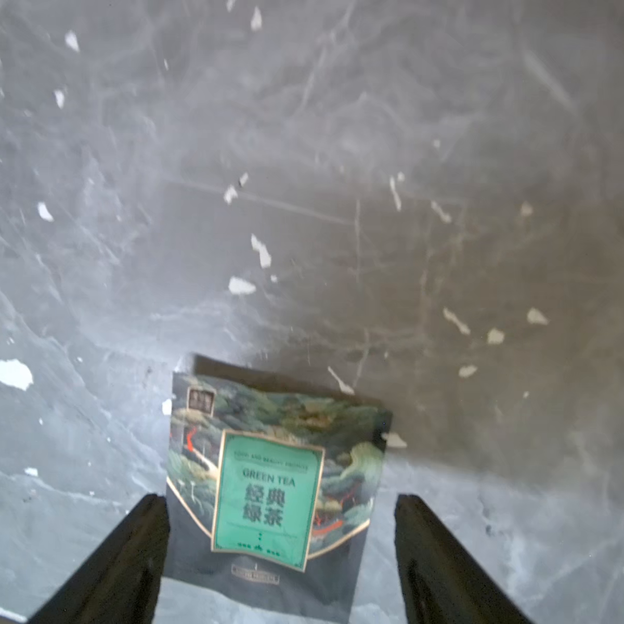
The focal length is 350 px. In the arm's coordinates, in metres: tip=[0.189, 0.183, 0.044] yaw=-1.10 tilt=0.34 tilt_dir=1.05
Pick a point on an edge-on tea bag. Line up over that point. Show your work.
Edge-on tea bag: pixel (272, 458)
Spot straight below the gripper: (294, 446)
Gap right in the picture ≈ -0.008 m
Gap up in the picture ≈ -0.005 m
Picture right, in the arm's axes = (cos(yaw), sin(yaw)) = (cos(-1.10), sin(-1.10)) = (0.454, -0.891)
Picture up, in the arm's axes = (-sin(yaw), cos(yaw)) = (0.891, 0.454)
Move = gap right * picture right + gap up * picture up = -0.008 * (0.454, -0.891) + (-0.005) * (0.891, 0.454) = (-0.008, 0.005) m
Goal = tip + move = (0.189, 0.183) + (-0.008, 0.005) = (0.181, 0.188) m
Distance to move = sqrt((-0.008)^2 + 0.005^2) = 0.009 m
Lined up already (within 0.02 m)? 0.009 < 0.02, so yes
